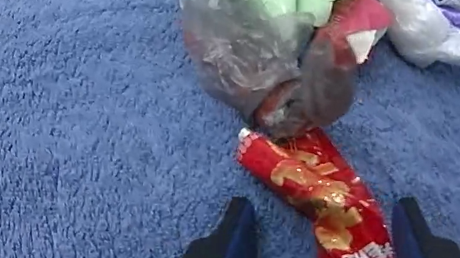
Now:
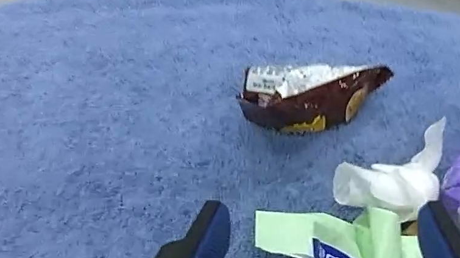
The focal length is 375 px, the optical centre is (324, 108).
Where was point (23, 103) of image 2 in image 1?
out of view
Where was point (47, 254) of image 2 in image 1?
out of view
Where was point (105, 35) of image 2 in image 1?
out of view
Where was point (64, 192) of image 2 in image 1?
out of view
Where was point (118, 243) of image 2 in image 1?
out of view
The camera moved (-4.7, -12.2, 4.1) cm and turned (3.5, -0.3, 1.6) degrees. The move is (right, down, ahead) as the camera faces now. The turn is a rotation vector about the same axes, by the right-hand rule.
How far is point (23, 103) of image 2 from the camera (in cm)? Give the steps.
Match in image 1: out of view, so can't triangulate
Estimated depth ≈ 17.4 cm
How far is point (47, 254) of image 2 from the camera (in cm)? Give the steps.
Match in image 1: out of view, so can't triangulate
Estimated depth ≈ 12.7 cm
